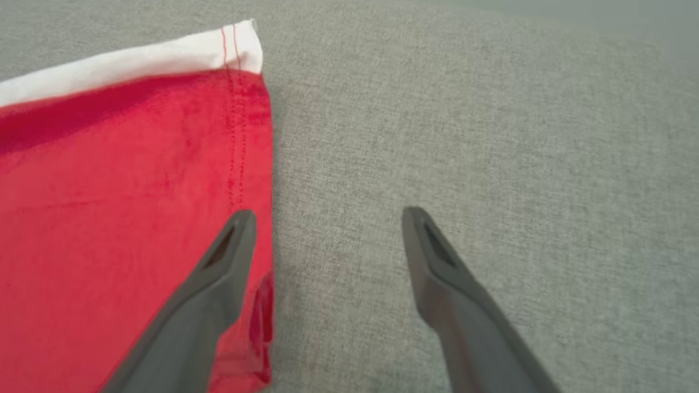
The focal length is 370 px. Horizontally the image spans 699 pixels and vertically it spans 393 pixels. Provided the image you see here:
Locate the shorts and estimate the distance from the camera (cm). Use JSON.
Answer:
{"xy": [24, 221], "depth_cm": 13.4}

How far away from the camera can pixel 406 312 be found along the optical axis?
141 mm

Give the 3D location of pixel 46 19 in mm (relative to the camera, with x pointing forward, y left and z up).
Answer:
(216, 199, 117)

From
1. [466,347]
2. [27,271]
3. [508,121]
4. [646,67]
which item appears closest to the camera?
[466,347]

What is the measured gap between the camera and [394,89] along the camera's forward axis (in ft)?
0.631

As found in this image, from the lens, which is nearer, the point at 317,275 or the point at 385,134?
the point at 317,275

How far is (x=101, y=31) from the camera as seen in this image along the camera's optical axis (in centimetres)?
20.8

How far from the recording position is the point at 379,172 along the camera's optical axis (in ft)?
0.549

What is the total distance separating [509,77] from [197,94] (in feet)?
0.521

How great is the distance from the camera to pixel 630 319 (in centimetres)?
14.5

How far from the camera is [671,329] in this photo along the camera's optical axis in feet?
0.471

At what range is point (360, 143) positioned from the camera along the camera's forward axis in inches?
6.87

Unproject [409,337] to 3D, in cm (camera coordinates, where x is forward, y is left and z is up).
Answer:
(13.7, -2.2, -5.1)

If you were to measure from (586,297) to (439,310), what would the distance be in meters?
0.097

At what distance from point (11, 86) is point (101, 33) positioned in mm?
90

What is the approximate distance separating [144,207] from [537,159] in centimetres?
17.3

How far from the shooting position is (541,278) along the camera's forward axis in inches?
5.88

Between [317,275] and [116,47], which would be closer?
[317,275]
